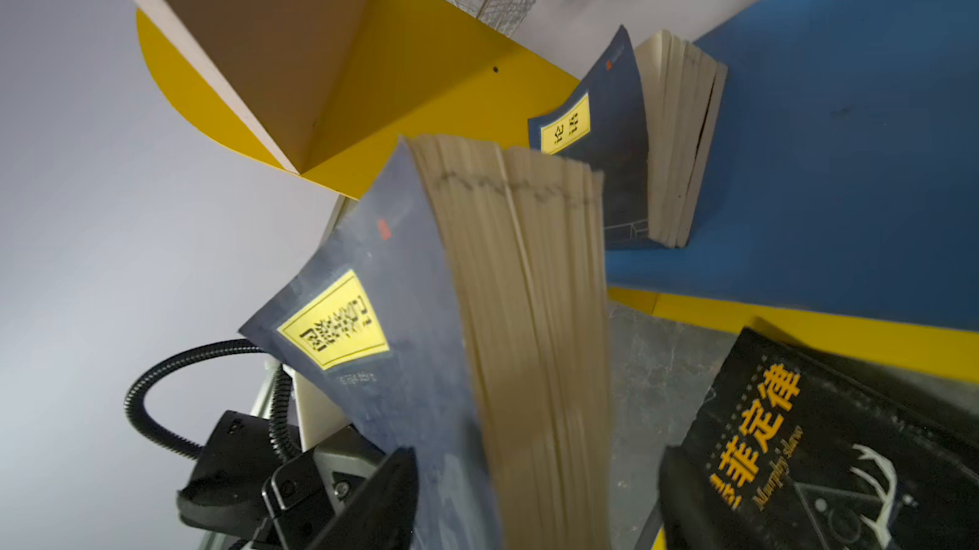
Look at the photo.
What is the two-direction offset between the gripper axis and the book seen at (x=637, y=119)?
(A) left 2.7 inches, up 1.0 inches
(B) right 2.7 inches, down 1.0 inches
(C) right 2.7 inches, up 1.0 inches
(D) left 2.7 inches, down 1.0 inches
C

What is the two-direction offset between the gripper axis and the yellow title label seen at (x=334, y=329)?
(A) left 2.5 inches, up 0.1 inches
(B) right 2.5 inches, up 0.1 inches
A

How far away along the pointing direction is the yellow title label seen at (x=334, y=329) from the gripper fingertips?
(A) 1.8 inches
(B) 0.9 inches
A

